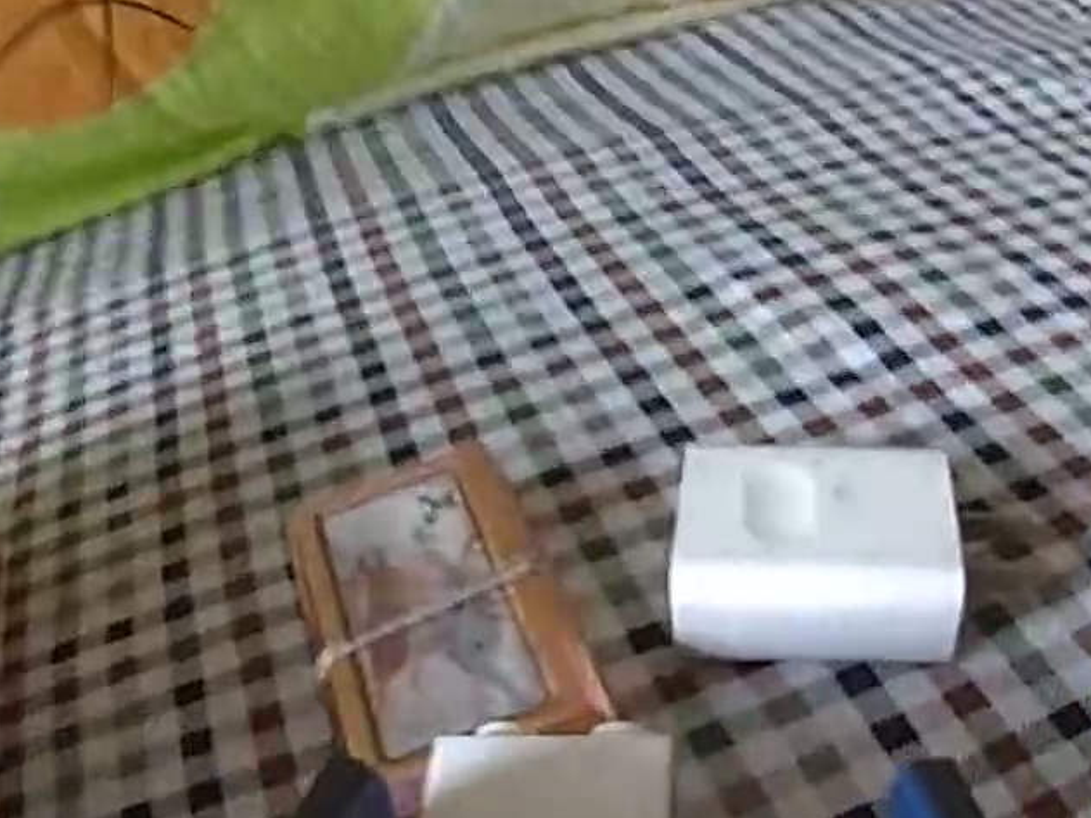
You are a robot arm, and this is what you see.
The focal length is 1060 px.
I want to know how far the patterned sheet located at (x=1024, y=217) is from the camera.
Estimated at 27.9 centimeters.
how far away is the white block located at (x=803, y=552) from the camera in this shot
16.6 centimeters, roughly.
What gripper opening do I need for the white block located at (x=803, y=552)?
Maybe 4.6 centimeters.
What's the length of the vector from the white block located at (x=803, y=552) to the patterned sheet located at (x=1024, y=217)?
Just about 16.8 centimeters.
